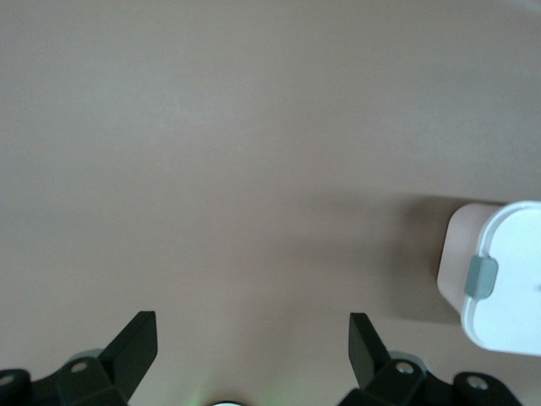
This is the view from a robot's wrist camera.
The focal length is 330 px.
Q1. Of point <524, 44> and the box at pixel <506, 280>, which sits deeper in the scene?
A1. point <524, 44>

Q2. Which has more distance from the camera: point <475, 369> or point <68, 68>?
A2. point <475, 369>

Q3. what depth is point <137, 255> at
[centimetres] Number only.
A3. 62.3

Q4. Give the depth of point <347, 69> relative to the camera. [centimetres] Number only.
A4. 57.4

Q5. What distance separates point <137, 255> from the box at pixel <506, 280> (centimetres)? Number only.
A5. 62.3

Q6. Distance, point <291, 220> to point <524, 44> (centimetres)? Number only.
A6. 51.5

Q7. How far from the camera would you say point <82, 162> is (centimetres)? Number only.
A7. 59.1

Q8. Let me know whether point <291, 220> is farther from the camera than 50 centimetres.
A8. Yes.

